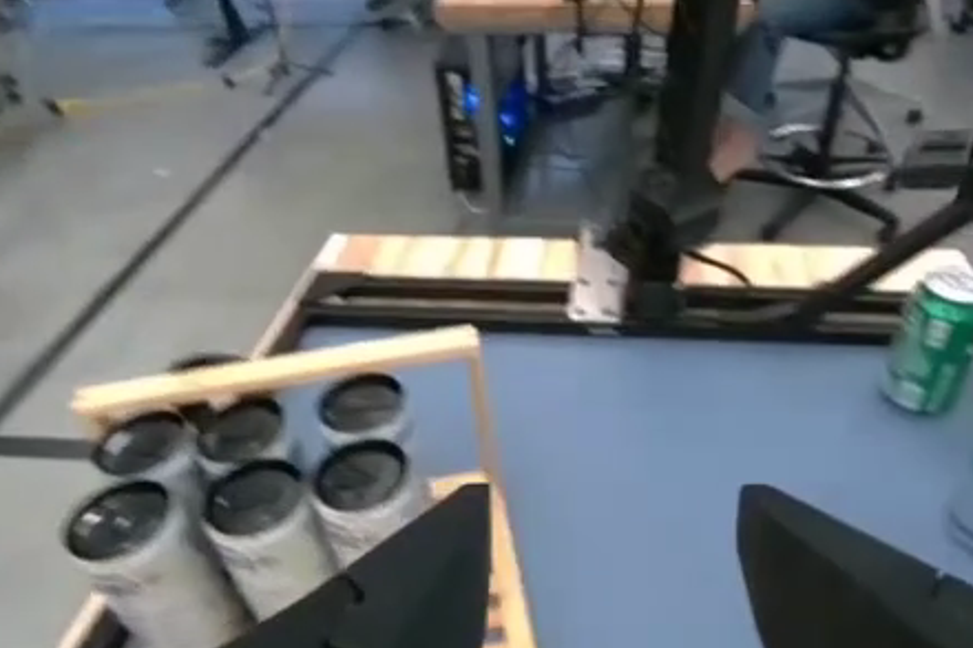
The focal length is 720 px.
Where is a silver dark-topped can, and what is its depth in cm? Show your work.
Location: (264, 531)
Endpoints: (223, 558), (311, 512)
Size in pixels = √((311 - 223)² + (558 - 512)²) = 99 px
Physical size ≈ 5.1 cm
Distance = focal length · physical size / size in pixels = 720 · 5.1 / 99 = 37.1 cm
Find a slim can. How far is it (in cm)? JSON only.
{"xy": [131, 538], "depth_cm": 37.1}
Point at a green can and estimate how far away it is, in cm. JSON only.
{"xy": [951, 306], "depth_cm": 55.3}
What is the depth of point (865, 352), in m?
0.698
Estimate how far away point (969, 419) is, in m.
0.624
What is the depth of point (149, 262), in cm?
255.6
